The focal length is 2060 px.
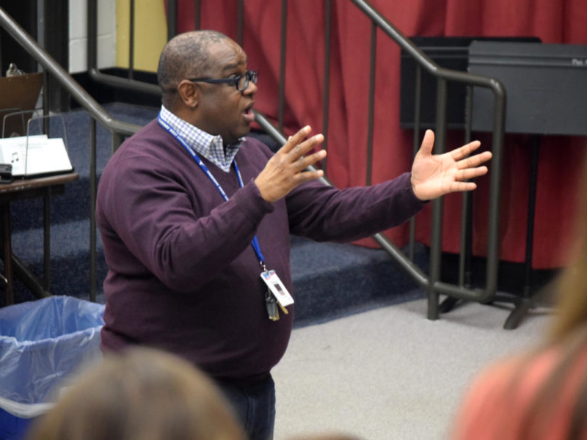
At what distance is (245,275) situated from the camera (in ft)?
13.8

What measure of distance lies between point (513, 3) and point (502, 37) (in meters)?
0.22

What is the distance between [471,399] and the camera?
1.71m

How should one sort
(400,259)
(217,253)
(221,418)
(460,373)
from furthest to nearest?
1. (400,259)
2. (460,373)
3. (217,253)
4. (221,418)

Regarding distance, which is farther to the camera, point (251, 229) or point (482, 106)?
point (482, 106)

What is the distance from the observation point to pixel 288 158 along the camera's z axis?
395cm

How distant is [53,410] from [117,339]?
2.78 meters

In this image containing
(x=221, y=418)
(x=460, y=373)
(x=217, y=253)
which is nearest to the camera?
(x=221, y=418)

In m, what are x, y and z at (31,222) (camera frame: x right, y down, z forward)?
(-1.04, 0.01, 8.19)

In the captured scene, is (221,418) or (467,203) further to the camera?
(467,203)

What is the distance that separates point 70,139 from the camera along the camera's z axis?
939 cm

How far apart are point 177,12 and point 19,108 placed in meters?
3.61

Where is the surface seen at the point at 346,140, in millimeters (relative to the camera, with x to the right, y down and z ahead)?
(246, -368, 9515)

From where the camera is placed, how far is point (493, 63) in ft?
26.4

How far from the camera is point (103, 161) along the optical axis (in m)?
8.87

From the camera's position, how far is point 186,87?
4.53 meters

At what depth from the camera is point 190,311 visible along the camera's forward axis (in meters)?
4.12

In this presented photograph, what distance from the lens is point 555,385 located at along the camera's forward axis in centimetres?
162

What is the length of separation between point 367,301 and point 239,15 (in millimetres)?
1393

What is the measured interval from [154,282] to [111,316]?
0.17 metres

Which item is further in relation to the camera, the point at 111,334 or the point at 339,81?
the point at 339,81

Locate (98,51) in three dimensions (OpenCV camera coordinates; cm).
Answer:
(-103, -89, 1086)

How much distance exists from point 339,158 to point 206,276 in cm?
560
